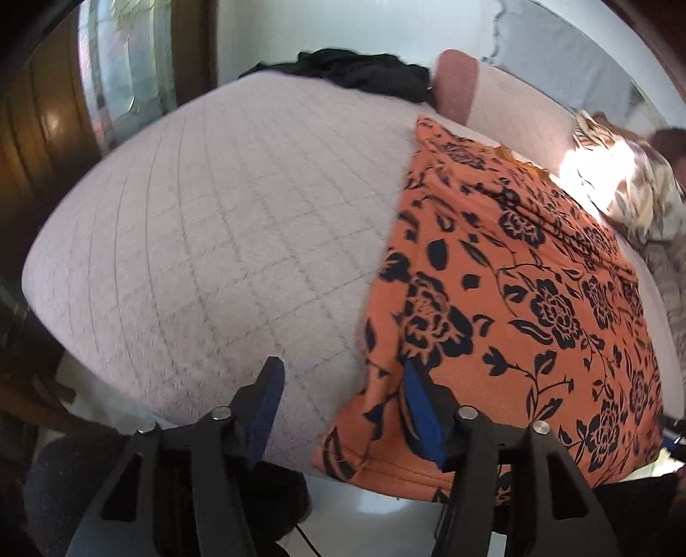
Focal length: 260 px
Input: How far back from the lens is pixel 350,112 in millimetres?
Output: 375
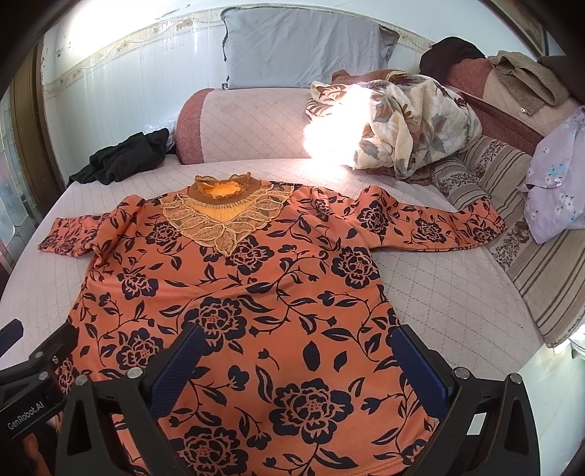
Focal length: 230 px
Input: How far back from the lens is pixel 174,86 in millimetres?
Output: 644
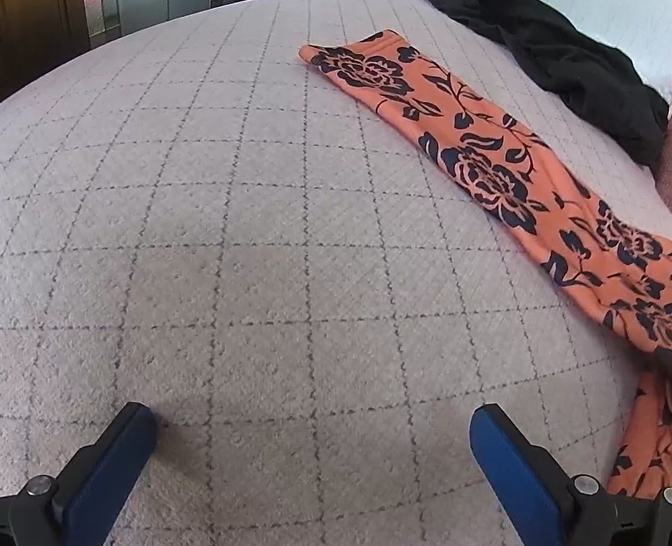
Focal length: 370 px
Input: How far back from the lens is pixel 155,82 in millimetres?
Output: 217
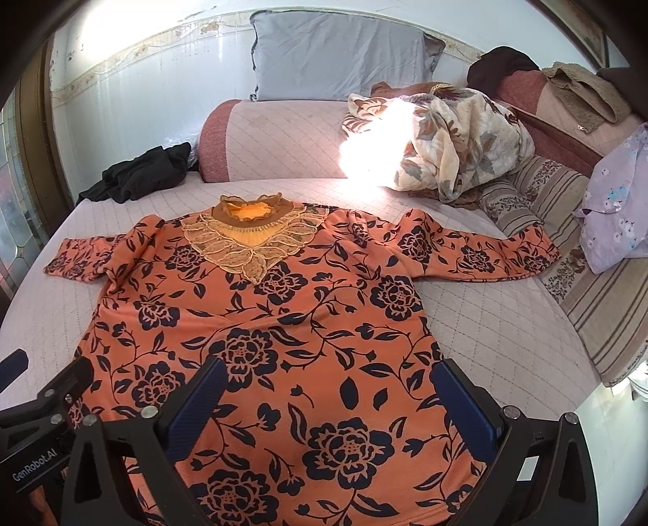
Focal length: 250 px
Input: How far back from the lens is pixel 433,90 in millimetres?
Output: 515
